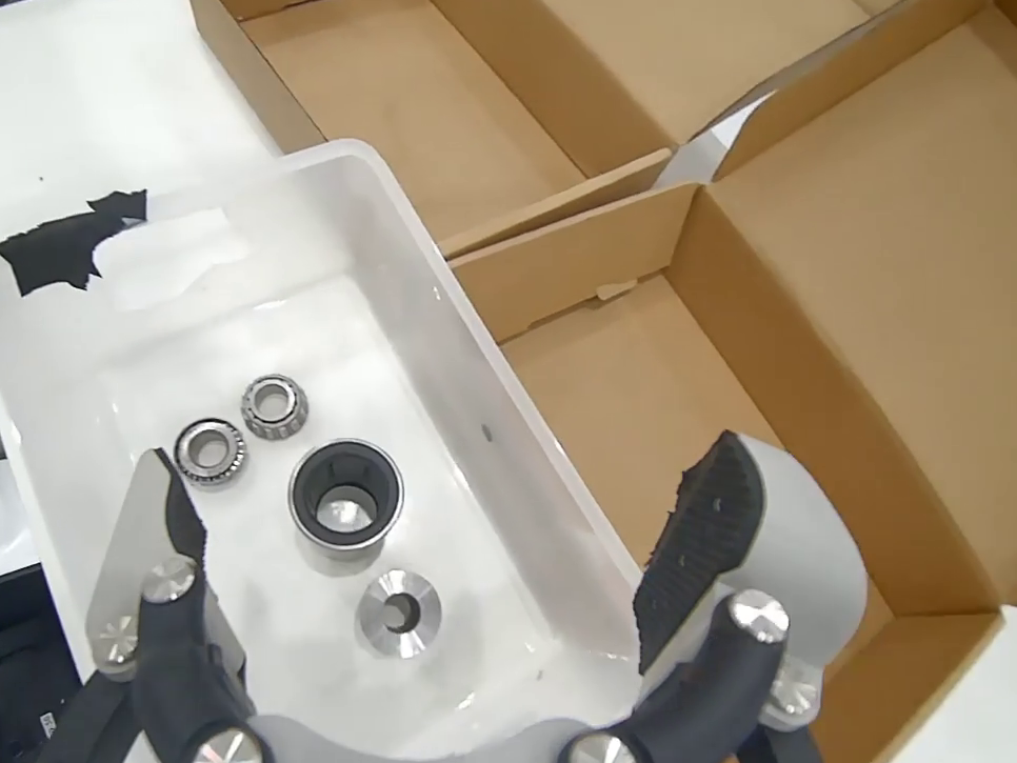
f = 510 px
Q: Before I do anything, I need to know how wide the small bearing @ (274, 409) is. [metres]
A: 0.037 metres
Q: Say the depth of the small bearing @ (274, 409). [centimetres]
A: 30.2 centimetres
